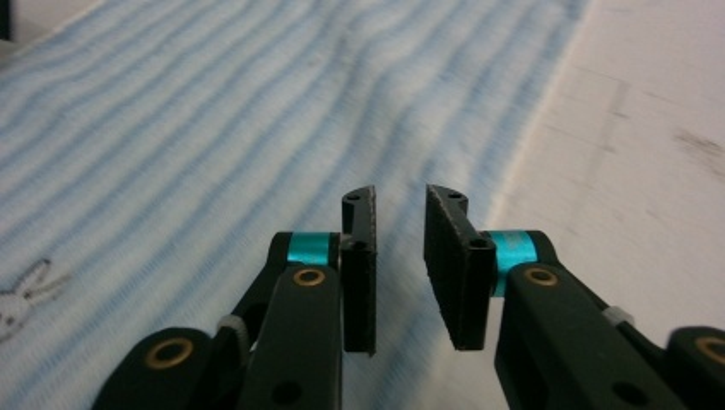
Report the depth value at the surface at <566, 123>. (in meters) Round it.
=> 0.17 m, roughly.
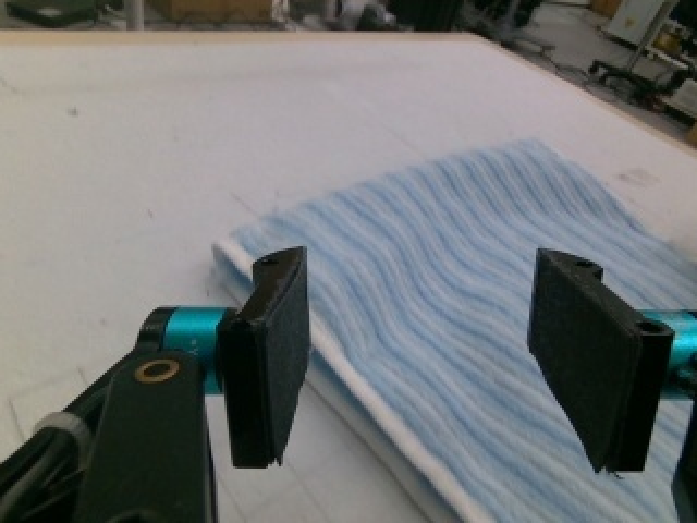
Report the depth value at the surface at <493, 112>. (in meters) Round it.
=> 0.43 m, roughly.
